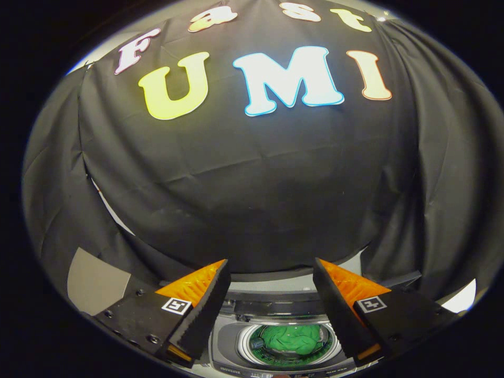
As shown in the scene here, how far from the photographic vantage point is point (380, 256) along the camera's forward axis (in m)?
0.736

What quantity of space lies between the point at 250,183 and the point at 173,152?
1.164ft

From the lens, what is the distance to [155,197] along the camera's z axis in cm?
73.8

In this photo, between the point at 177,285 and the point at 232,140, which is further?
the point at 232,140

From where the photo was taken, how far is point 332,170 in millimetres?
633

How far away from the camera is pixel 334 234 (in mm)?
796

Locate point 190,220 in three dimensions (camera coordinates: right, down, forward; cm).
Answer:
(-30.9, 17.4, 79.5)

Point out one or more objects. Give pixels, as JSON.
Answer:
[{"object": "top-loading washing machine", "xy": [228, 343]}, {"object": "green garment", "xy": [297, 337]}]

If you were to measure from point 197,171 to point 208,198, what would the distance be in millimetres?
139

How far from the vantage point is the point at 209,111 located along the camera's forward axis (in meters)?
0.559

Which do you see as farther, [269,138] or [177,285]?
[269,138]

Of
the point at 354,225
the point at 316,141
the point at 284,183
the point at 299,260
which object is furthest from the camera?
the point at 299,260

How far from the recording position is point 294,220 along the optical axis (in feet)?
2.460

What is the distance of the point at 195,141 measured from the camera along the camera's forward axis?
2.012 feet

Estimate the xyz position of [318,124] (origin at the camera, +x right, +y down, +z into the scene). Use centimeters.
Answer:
(23.3, -27.3, 55.2)

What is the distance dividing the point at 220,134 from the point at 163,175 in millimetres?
323

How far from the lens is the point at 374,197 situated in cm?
70.2

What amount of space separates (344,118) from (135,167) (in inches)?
35.98
